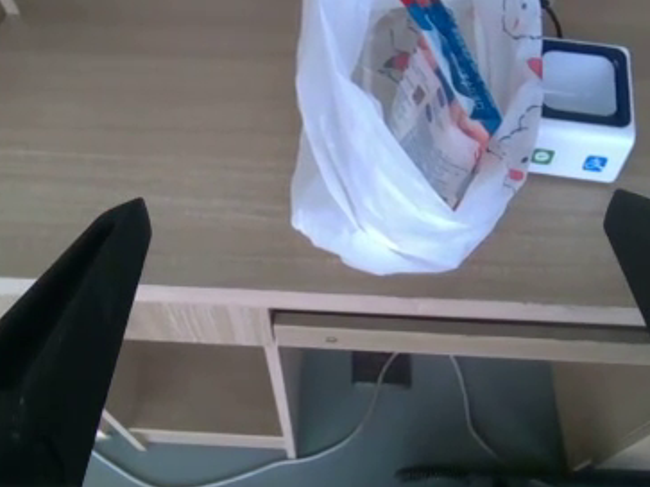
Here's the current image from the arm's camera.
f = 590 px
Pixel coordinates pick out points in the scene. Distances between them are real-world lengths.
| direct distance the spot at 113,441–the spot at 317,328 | 69.1 cm. |
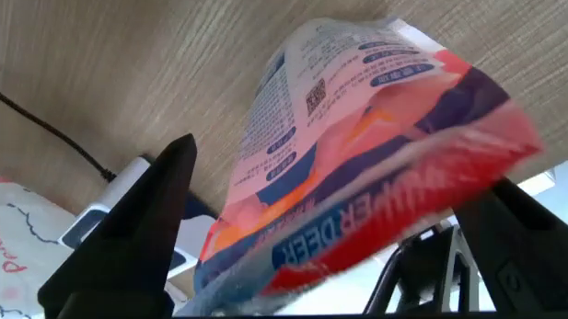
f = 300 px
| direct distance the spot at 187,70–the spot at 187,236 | 14.4 cm. |
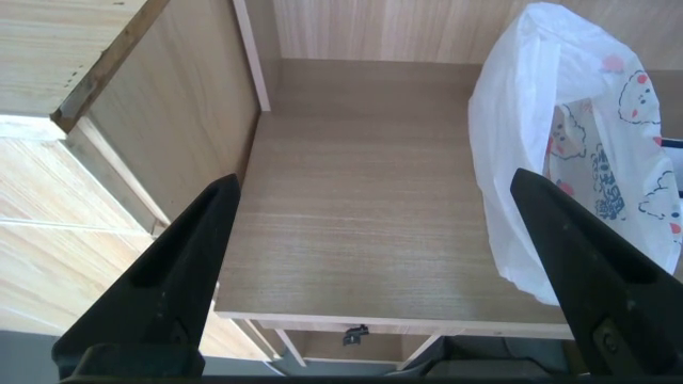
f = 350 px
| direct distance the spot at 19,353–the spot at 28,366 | 5.2 cm. |
